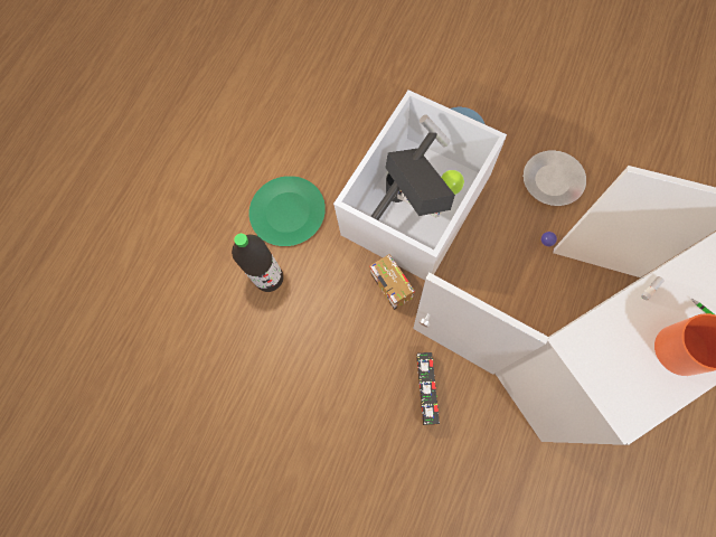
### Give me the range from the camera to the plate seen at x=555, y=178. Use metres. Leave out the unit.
1.56

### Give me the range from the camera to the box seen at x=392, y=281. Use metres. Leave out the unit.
1.40

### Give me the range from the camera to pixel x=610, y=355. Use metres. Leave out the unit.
0.92

